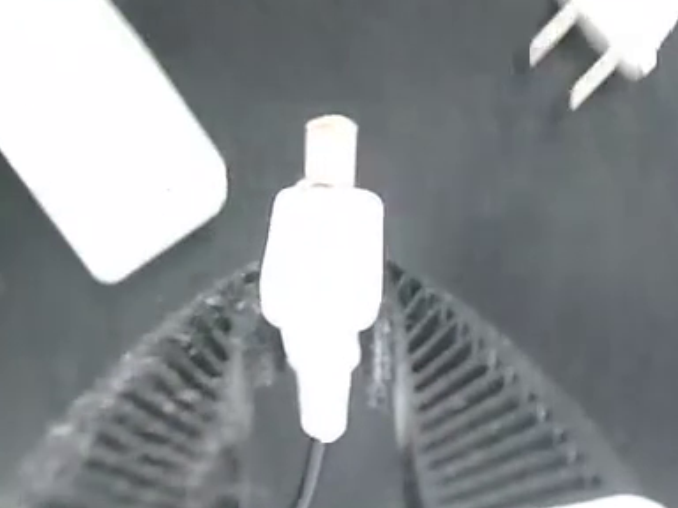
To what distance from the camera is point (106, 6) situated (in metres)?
0.156

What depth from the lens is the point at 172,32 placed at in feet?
0.532

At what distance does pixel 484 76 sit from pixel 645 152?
40 millimetres

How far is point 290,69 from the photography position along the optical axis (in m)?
0.165

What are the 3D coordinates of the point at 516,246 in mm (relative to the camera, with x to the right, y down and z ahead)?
(40, -2, 178)

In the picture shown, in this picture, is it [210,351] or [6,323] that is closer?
[210,351]

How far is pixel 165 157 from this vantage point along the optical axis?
157 millimetres

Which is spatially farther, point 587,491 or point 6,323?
point 6,323

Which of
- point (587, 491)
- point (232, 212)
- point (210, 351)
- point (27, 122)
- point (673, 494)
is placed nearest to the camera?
point (587, 491)

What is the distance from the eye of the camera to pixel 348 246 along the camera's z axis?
0.107 meters

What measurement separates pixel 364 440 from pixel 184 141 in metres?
0.080

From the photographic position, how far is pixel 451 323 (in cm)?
11.0

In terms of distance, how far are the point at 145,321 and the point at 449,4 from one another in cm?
9.4

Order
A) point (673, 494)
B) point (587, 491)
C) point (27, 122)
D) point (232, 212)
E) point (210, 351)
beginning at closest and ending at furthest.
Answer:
point (587, 491), point (210, 351), point (27, 122), point (232, 212), point (673, 494)

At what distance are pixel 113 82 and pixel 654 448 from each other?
147 millimetres

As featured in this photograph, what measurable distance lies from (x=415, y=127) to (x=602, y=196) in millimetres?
45

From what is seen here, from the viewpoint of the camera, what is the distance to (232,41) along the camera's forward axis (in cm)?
16.3

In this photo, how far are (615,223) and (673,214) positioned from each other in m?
0.013

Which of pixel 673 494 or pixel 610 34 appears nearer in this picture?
pixel 610 34

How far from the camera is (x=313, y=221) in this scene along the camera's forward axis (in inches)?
4.15

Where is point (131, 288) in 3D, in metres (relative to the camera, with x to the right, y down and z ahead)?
(-0.044, 0.007, 0.176)

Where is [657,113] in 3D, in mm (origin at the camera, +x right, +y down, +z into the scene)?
(70, -31, 171)

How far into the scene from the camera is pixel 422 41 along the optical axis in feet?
0.540
